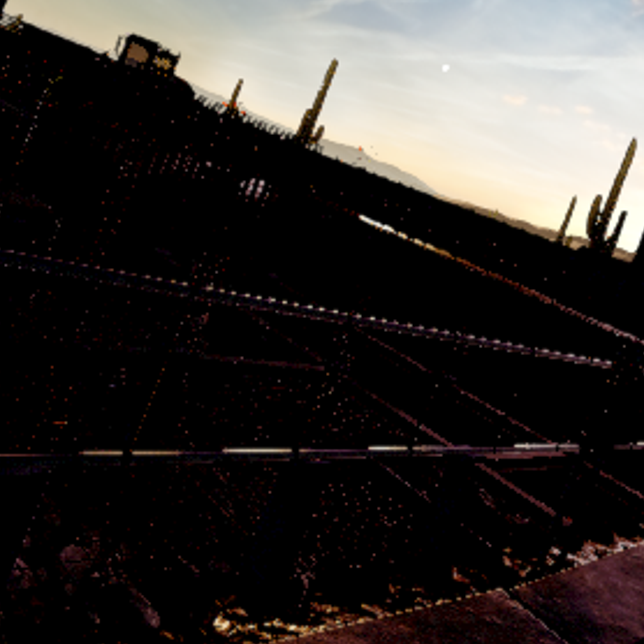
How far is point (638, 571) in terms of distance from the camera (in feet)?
16.0

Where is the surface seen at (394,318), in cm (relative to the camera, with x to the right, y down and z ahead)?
(342, -25, 3236)

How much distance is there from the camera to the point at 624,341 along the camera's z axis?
80.7 feet

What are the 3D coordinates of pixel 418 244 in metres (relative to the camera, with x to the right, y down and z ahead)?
(4.58, -3.58, 33.43)

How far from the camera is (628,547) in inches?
206

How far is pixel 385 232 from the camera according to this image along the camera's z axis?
110 feet

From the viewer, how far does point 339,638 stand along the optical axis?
324cm

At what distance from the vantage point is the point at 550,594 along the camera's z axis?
4162mm

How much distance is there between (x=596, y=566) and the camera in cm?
472

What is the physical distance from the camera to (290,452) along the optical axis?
2706 millimetres

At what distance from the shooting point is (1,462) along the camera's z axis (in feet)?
6.85
